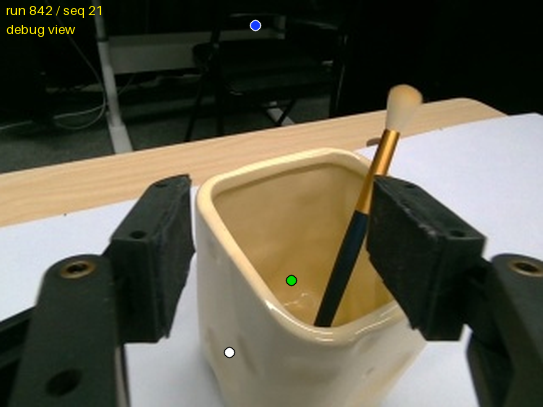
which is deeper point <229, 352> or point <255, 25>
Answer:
Point <255, 25>.
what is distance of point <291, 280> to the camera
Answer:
21 cm.
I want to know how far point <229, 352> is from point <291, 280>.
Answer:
8 cm.
